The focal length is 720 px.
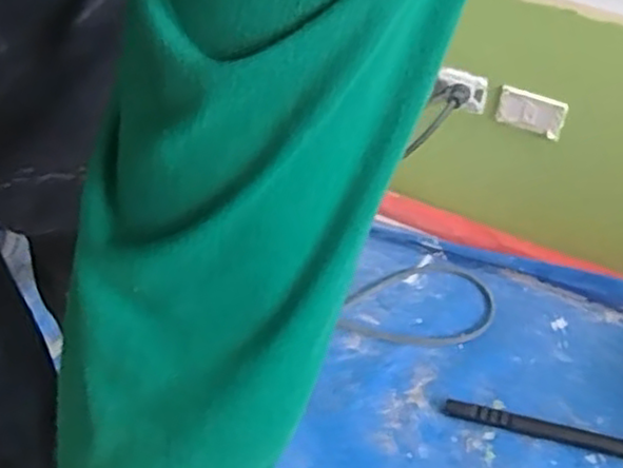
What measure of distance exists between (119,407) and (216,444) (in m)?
0.041

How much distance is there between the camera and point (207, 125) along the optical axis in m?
0.211

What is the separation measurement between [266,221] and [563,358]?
113.1 cm

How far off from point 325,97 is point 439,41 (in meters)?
0.047

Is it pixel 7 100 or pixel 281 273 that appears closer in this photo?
pixel 281 273

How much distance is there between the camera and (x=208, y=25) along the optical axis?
0.674 feet

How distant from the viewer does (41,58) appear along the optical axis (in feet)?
1.649

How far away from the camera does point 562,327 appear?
128.3 centimetres

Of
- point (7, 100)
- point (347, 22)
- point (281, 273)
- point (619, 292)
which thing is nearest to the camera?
point (347, 22)

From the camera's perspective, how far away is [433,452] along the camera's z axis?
3.523ft

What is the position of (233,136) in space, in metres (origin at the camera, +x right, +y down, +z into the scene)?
(-0.022, -0.028, 0.214)

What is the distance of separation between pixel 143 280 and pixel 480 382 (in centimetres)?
103.6

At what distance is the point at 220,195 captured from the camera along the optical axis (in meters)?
0.221

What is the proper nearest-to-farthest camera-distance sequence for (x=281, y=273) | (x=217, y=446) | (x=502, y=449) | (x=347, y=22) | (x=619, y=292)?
(x=347, y=22) < (x=281, y=273) < (x=217, y=446) < (x=502, y=449) < (x=619, y=292)

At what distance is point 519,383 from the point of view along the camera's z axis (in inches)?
47.09

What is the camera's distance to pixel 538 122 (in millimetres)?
1272

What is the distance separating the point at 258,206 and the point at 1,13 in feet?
1.142

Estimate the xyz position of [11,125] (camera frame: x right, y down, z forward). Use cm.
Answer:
(-20.5, -7.3, 51.6)

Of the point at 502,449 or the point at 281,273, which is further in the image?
the point at 502,449

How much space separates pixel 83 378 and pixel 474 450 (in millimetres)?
908

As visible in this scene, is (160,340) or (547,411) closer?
(160,340)

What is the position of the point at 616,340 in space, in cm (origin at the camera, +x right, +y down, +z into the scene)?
(56.0, 19.7, 126.7)

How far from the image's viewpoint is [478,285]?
1.356 metres
